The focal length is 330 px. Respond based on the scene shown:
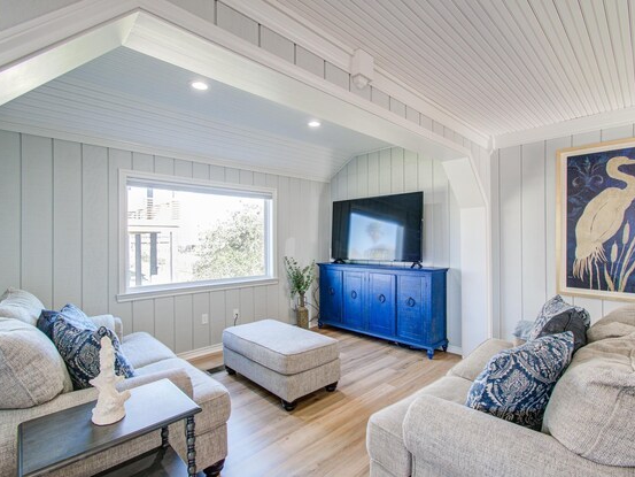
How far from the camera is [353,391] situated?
9.25 ft

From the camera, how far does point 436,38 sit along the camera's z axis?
68.4 inches

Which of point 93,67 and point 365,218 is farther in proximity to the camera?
point 365,218

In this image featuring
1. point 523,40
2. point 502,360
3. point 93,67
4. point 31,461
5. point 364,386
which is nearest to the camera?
point 31,461

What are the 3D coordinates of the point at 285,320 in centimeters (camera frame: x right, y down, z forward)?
(-44, 113, 457)

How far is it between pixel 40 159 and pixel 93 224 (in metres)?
0.66

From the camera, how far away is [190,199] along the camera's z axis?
3.86 metres

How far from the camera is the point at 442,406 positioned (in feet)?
4.06

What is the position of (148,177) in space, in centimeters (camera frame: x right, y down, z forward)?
(-172, -62, 340)

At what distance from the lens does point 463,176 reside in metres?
3.28

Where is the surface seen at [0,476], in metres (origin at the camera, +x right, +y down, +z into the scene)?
(-1.09, 0.82, 1.15)

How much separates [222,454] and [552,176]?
3639mm

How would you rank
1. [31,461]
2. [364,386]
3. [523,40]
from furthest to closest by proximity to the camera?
[364,386], [523,40], [31,461]

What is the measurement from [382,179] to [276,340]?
8.63ft

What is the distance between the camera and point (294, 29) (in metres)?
1.54

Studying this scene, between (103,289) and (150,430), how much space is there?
8.01ft

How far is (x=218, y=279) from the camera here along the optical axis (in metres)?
4.06

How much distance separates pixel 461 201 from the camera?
3527mm

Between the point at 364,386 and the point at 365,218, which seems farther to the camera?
the point at 365,218

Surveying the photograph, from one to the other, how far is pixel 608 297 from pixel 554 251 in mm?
565

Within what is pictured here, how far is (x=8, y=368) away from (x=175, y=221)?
2.63 m

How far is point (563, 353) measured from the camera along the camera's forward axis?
4.08 feet

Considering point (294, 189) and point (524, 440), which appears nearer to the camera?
point (524, 440)
